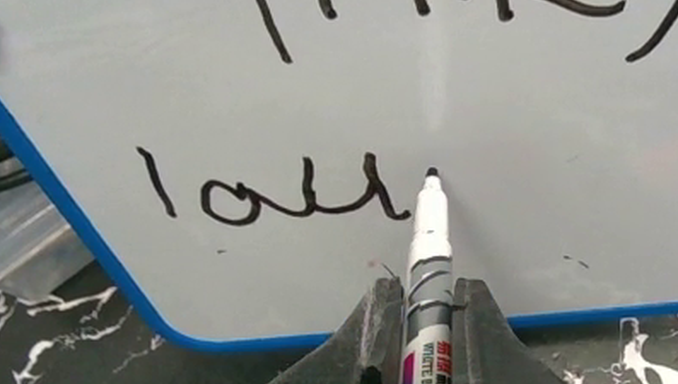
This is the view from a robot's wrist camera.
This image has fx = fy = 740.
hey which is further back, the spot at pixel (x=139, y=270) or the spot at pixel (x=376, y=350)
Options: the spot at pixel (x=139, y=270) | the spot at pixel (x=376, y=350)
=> the spot at pixel (x=139, y=270)
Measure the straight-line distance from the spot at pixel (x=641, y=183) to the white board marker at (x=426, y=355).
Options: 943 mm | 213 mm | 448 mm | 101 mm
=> 101 mm
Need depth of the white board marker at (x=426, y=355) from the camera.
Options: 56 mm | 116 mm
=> 116 mm
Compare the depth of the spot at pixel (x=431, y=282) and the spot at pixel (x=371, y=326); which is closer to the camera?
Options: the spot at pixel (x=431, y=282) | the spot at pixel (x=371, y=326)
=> the spot at pixel (x=371, y=326)
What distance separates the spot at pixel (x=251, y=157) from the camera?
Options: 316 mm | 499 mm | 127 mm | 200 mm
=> 200 mm
